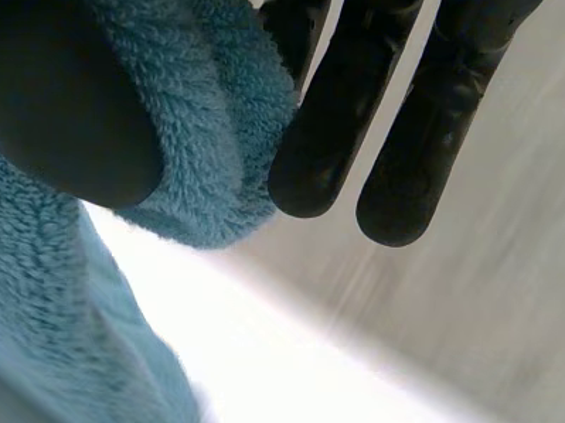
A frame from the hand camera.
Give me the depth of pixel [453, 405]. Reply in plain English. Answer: Pixel [453, 405] sits about 629 millimetres away.
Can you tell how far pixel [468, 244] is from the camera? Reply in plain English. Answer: 633 millimetres from the camera.
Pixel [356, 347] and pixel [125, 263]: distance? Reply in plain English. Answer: That's roughly 295 millimetres.
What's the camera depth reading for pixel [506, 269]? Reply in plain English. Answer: About 614 millimetres.
